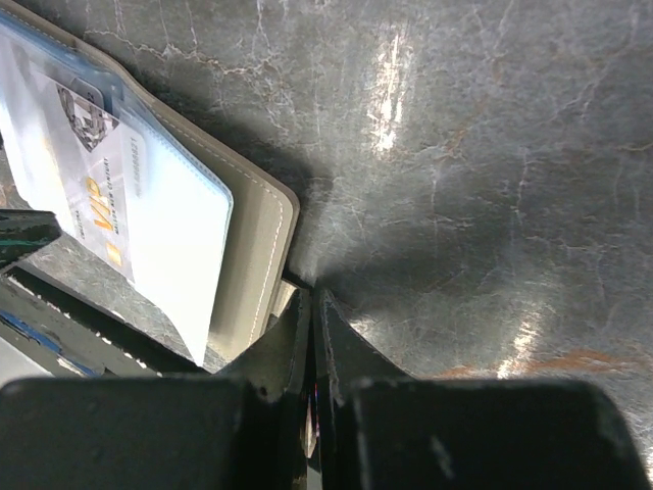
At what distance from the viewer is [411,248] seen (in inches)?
4.89

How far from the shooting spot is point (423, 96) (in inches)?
3.97

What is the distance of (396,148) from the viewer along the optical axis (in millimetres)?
111

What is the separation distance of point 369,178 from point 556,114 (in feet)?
0.15

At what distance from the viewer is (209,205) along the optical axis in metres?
0.14

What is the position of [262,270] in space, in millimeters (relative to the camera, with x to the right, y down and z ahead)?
(-22, 8, 149)

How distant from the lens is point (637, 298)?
0.327ft

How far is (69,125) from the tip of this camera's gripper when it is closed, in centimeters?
10.9

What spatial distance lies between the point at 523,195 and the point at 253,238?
0.08 metres

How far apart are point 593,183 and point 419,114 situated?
0.130 ft

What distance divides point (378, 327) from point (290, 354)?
0.06m

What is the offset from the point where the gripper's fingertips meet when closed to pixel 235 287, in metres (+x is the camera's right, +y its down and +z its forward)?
(-0.029, -0.002, 0.012)

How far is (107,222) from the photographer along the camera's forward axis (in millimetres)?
178

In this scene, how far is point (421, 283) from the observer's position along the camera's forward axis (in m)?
0.13

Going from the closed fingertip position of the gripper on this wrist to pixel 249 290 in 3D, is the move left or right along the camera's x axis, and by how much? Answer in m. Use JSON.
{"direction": "left", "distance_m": 0.023}

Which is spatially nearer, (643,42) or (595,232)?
(643,42)

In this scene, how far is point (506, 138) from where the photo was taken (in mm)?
97

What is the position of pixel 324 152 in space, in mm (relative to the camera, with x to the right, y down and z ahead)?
(0, -26, 123)

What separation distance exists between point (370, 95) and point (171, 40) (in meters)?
0.07

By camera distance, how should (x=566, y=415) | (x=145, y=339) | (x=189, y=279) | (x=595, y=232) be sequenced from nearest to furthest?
(x=566, y=415)
(x=595, y=232)
(x=189, y=279)
(x=145, y=339)

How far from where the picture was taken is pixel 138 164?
0.485ft

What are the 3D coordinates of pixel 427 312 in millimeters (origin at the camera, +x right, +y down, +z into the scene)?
(30, 20, 133)

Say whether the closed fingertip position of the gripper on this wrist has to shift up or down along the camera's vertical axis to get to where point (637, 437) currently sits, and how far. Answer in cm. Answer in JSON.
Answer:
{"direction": "down", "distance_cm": 3.4}

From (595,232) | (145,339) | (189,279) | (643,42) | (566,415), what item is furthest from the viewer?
(145,339)

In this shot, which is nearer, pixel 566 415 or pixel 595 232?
pixel 566 415

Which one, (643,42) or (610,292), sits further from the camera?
(610,292)

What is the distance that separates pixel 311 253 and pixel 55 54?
4.29 inches
